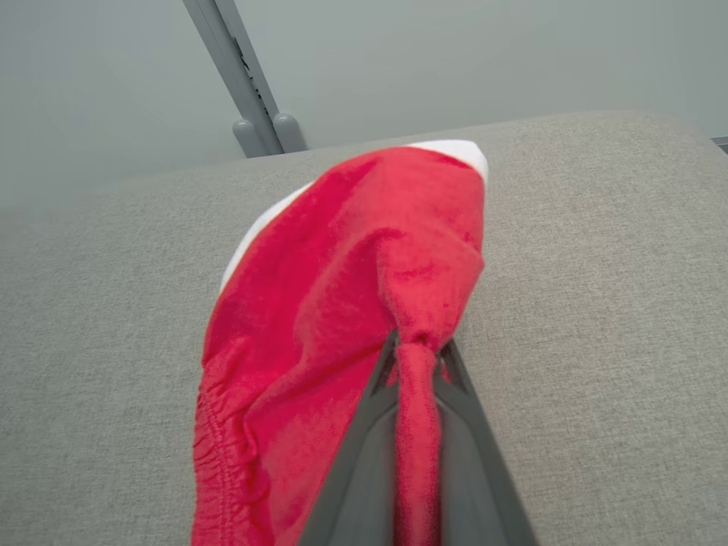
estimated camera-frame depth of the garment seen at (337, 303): 4.4 in
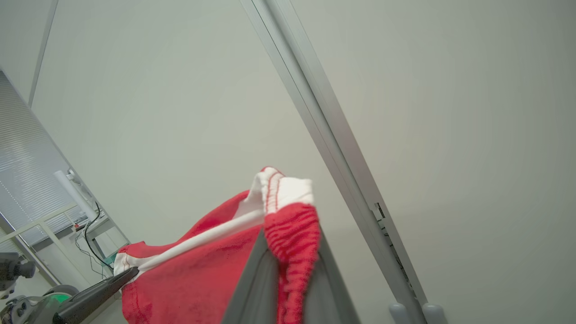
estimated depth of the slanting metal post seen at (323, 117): 15.5 in
